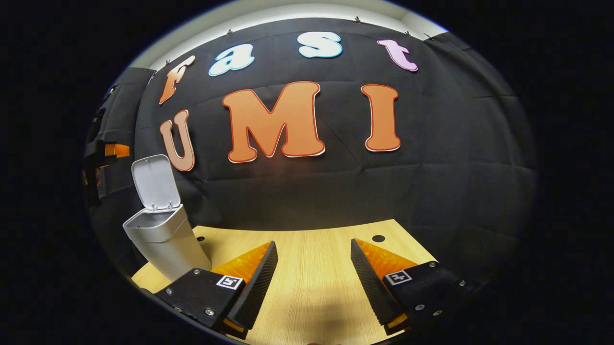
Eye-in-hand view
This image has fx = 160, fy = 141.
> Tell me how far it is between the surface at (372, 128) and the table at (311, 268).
599 mm
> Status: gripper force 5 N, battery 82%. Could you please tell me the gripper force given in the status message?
5 N.
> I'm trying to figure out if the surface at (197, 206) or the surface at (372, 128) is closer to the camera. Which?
the surface at (372, 128)
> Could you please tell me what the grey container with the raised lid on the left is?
It is a small bin with its lid open.
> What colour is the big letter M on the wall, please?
Orange.
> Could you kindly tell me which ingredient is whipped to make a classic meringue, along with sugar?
Egg whites.
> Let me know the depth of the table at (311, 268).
417 mm
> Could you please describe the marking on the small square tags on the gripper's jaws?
The square tags have a black-and-white pattern, like a printed marker.
